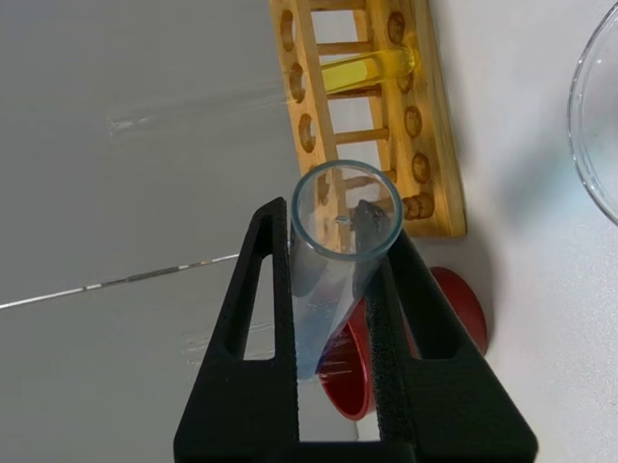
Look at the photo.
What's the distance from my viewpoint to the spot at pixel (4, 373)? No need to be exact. 39 centimetres
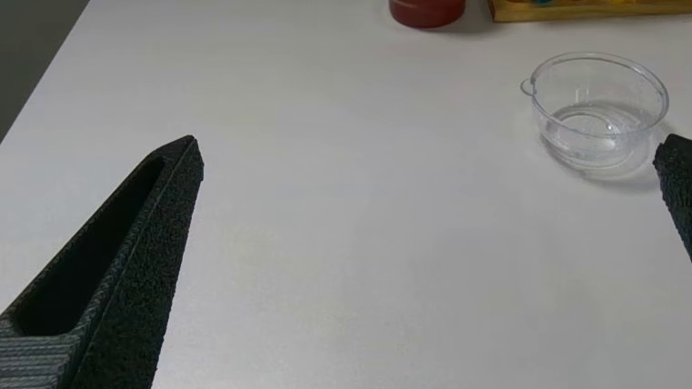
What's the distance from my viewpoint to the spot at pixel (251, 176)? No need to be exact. 40 centimetres
